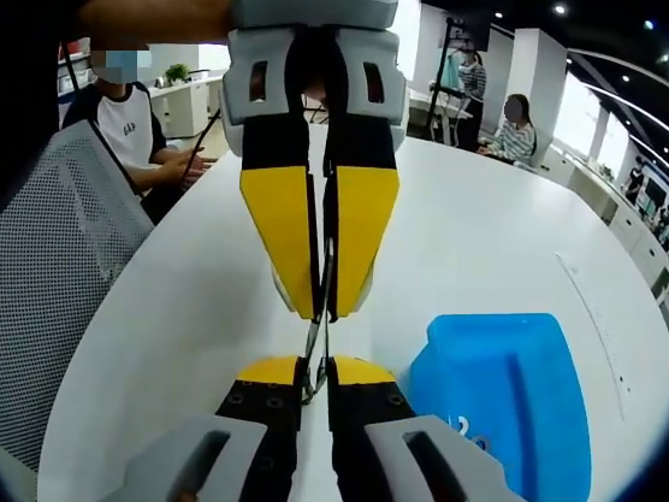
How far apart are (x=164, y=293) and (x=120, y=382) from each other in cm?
8.9

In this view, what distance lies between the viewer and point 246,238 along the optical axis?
24.6 centimetres

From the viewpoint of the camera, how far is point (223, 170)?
36.2 cm

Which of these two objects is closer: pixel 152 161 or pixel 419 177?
pixel 419 177

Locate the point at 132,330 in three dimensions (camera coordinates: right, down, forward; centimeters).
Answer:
(-15.8, 6.5, 14.7)

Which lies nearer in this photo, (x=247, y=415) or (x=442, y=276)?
(x=247, y=415)

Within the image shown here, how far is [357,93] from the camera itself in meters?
0.082

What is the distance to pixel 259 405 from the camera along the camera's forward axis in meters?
0.068

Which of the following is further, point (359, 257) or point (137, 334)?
point (137, 334)

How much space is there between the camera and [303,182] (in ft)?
0.253

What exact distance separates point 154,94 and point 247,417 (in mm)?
3145

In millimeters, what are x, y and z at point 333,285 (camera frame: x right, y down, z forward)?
(0, 12, 84)

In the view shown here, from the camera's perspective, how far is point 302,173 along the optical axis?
0.077 metres

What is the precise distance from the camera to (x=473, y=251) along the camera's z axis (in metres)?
0.276

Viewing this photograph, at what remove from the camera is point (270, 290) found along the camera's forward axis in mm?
202

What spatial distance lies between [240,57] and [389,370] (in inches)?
7.83

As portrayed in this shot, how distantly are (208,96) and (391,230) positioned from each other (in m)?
4.103

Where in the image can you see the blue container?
[521,395]
